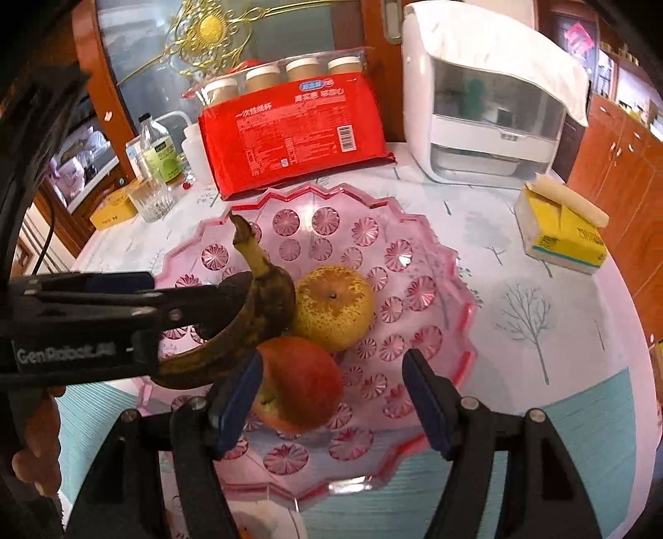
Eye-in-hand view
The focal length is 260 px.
Is the red apple at (301, 386) further back in the scene than the speckled yellow pear at (334, 307)? Return a boolean.
false
Tell me the distance from the camera to pixel (299, 379). No need to be exact. Tell me briefly.
That's 134 mm.
depth from camera for pixel (271, 89)
No need to be exact. Tell me briefly.
About 280 mm.
Check which of pixel (196, 264) and pixel (523, 392) is farther from the camera. Tell me briefly.
Pixel (196, 264), it's more distant.
How far off is pixel (281, 349) from whoever took this picture? No need to be exact. Tell me briefly.
Maybe 145 mm.
